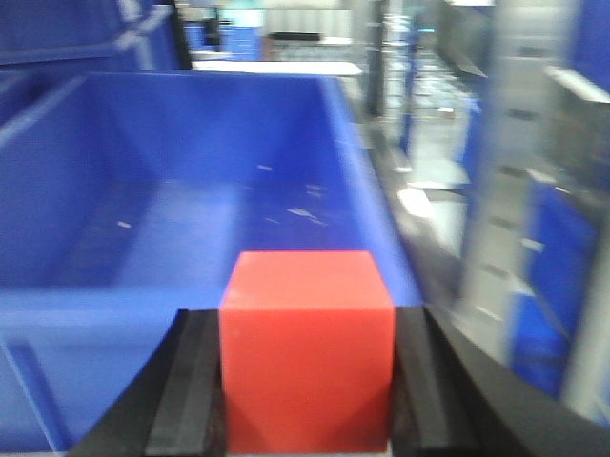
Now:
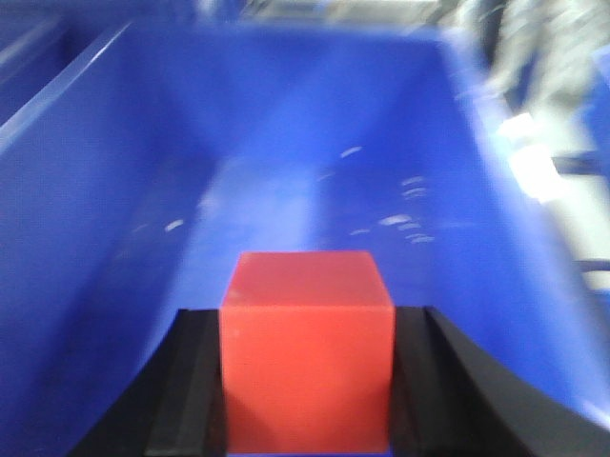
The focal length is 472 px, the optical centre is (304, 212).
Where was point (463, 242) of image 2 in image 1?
[336, 208]
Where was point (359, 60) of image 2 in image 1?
[264, 98]
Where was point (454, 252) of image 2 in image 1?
[334, 221]
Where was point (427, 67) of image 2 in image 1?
[313, 102]
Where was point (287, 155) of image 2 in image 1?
[214, 175]
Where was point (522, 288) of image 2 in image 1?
[352, 205]
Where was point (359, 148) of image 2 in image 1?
[271, 166]
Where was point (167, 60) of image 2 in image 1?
[116, 102]
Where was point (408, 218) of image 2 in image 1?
[308, 212]
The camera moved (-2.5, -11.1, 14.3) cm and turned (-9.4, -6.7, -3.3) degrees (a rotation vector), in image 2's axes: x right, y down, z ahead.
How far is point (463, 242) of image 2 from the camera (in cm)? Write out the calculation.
In image 1: (336, 208)
Lens distortion: small
Corrected for the turn = (336, 208) rotated by (9.4, 6.7, 3.3) degrees = (396, 133)
Parallax in y = 133 - 242 = -109 px
Pixels from centre = 133 - 212 = -79 px
Depth = (focal length × move down - pixels from centre × move ahead) / parallax = (472 × (-11.1) - (-79) × 14.3) / (-109) = (-5239.2 - (-1129.7)) / (-109) = -4109.5 / (-109) = 37.7 cm
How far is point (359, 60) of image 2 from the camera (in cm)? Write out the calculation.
In image 1: (264, 98)
Lens distortion: small
Corrected for the turn = (264, 98) rotated by (9.4, 6.7, 3.3) degrees = (328, 12)
Parallax in y = 12 - 60 = -48 px
Pixels from centre = 12 - 212 = -200 px
Depth = (focal length × move down - pixels from centre × move ahead) / parallax = (472 × (-11.1) - (-200) × 14.3) / (-48) = (-5239.2 - (-2860)) / (-48) = -2379.2 / (-48) = 49.6 cm
